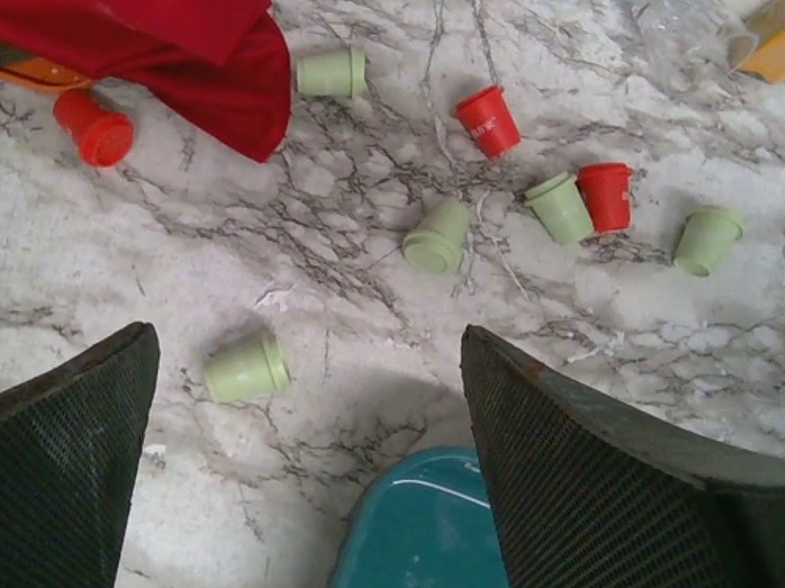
### To put a marker next to the red capsule near (96,132) on the side nearest the green capsule near (246,368), should it go on the right or left of the red capsule near (96,132) in the photo?
(A) right
(B) left
(A) right

### If the gripper is at the image centre, which way, left or right, must it move in the image to reach the green capsule near (246,368)?
(A) right
(B) left
(B) left

### Going to the red capsule near (96,132) and then back again, does the gripper move rightward first, in the camera's view?
(A) yes
(B) no
(B) no

